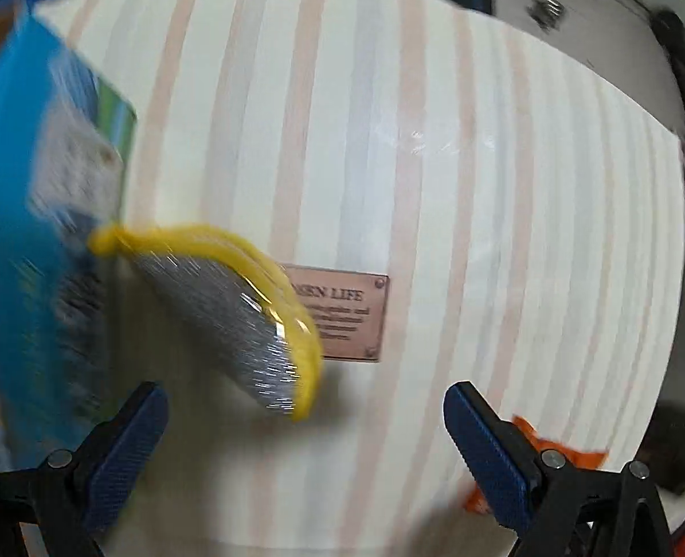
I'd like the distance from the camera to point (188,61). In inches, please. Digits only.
6.6
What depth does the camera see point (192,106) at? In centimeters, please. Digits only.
17.1
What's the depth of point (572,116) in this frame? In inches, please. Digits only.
8.5
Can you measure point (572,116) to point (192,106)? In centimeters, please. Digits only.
27.7
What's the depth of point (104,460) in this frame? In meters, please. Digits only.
0.059
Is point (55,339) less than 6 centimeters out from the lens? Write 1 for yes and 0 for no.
0
